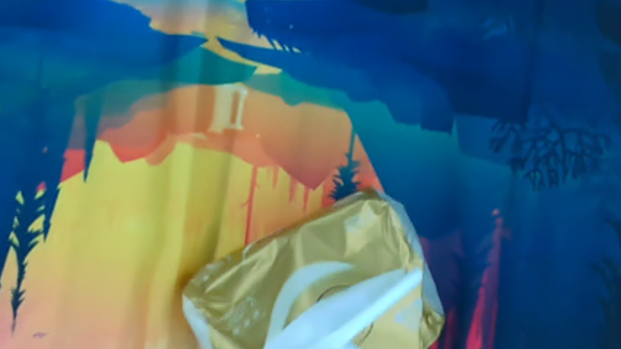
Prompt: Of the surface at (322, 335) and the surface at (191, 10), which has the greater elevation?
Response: surface at (322, 335)

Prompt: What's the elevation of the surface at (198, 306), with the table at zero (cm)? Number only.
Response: 3.2

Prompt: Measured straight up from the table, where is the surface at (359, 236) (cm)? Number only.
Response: 4.6

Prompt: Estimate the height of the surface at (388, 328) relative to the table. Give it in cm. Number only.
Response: 5.1

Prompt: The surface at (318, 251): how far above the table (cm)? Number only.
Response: 4.9

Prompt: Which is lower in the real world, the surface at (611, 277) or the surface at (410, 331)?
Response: surface at (611, 277)

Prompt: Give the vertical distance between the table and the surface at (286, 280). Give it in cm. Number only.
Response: 4.9

